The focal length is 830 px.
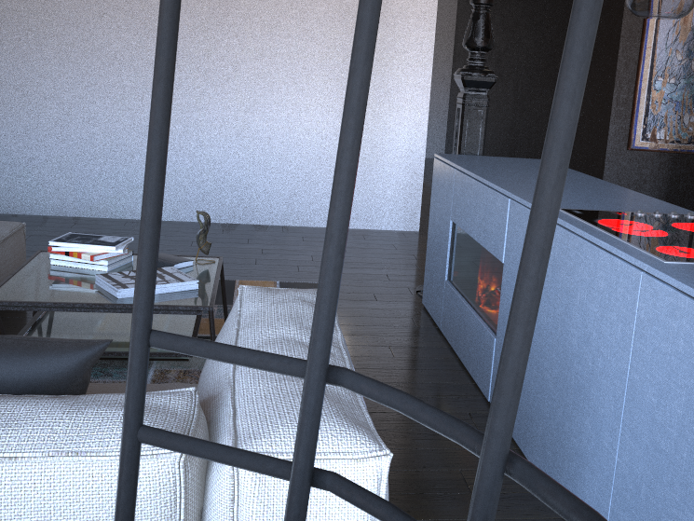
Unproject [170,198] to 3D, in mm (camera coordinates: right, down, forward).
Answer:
(-1349, -472, 6381)

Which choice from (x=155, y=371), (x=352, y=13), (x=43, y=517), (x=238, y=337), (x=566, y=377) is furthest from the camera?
(x=352, y=13)

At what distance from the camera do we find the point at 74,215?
634cm

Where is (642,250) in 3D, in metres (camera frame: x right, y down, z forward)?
(0.76, -0.03, 2.10)

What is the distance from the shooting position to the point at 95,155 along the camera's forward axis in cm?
625

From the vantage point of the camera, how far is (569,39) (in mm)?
326

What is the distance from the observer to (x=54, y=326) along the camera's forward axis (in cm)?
324

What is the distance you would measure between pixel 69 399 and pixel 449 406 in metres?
1.97

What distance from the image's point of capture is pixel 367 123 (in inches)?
252

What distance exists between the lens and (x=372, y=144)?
6.44 meters

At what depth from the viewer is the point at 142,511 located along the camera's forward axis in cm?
132

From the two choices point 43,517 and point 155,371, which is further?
point 155,371

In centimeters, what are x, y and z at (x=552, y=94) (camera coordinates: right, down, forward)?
(201, -162, 792)

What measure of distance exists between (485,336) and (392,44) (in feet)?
11.7

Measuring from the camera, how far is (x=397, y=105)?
21.0 feet

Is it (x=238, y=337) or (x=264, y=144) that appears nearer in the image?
(x=238, y=337)

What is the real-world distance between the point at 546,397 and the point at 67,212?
15.4ft

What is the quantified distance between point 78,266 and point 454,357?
1.65 m

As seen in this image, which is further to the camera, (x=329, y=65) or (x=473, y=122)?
(x=329, y=65)

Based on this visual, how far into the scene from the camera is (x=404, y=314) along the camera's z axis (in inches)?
171

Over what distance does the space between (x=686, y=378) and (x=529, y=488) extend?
1.55 metres

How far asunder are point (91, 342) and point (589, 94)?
619 cm

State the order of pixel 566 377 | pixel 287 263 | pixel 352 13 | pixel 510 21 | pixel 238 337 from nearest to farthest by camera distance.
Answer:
pixel 238 337 < pixel 566 377 < pixel 287 263 < pixel 352 13 < pixel 510 21
